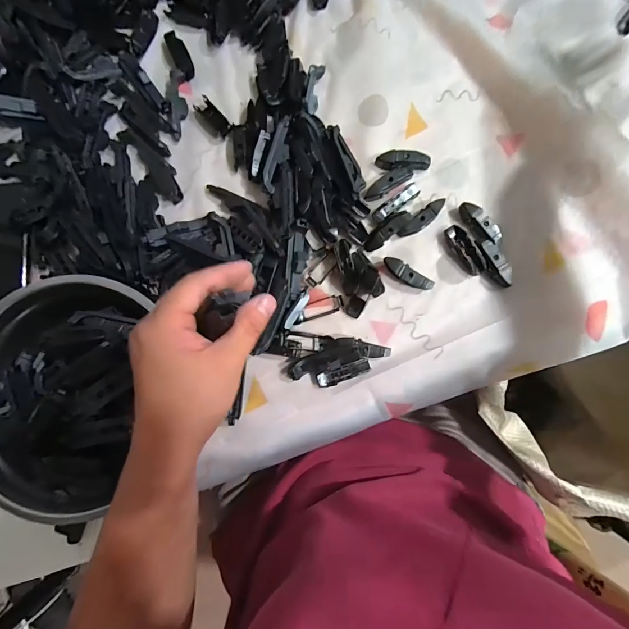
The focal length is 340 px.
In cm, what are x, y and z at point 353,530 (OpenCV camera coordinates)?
(2.7, 15.1, 23.8)

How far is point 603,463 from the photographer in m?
0.511

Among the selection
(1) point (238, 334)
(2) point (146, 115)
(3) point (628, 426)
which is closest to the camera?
(1) point (238, 334)

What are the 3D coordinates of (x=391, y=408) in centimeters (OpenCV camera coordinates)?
(7.5, 9.2, 33.4)

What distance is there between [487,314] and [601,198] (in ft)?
0.490

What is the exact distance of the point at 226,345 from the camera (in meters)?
0.200

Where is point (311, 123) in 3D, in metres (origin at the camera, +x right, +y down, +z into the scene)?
(-0.003, -0.189, 0.337)

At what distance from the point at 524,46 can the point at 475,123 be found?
81 mm

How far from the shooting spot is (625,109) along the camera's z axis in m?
0.335

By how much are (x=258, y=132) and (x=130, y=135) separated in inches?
5.58

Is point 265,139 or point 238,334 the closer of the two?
point 238,334

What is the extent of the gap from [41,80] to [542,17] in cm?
51.8

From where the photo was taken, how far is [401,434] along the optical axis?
1.211 ft

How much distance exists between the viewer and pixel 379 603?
0.182 metres

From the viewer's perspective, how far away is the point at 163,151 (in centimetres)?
35.9

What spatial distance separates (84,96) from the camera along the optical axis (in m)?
0.360

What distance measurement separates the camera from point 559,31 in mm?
346

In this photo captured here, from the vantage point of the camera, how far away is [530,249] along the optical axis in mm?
336

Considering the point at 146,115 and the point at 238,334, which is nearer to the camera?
the point at 238,334

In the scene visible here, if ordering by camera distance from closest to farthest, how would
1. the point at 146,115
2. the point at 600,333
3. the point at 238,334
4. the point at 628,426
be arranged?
1. the point at 238,334
2. the point at 600,333
3. the point at 146,115
4. the point at 628,426

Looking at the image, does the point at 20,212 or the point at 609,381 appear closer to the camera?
the point at 20,212

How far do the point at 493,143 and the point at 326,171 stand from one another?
0.173 metres

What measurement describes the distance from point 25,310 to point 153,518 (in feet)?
0.791
